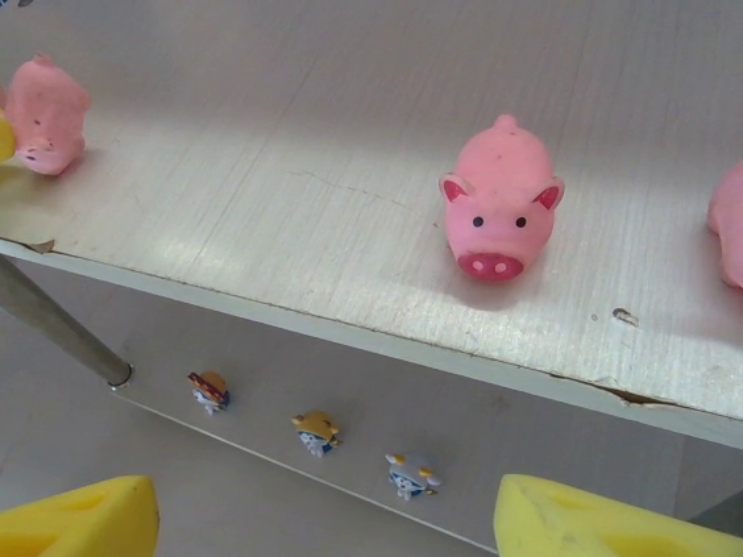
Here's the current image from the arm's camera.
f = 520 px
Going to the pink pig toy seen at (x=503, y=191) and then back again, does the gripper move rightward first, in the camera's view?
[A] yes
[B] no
A
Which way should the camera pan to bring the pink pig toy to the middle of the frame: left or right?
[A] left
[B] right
B
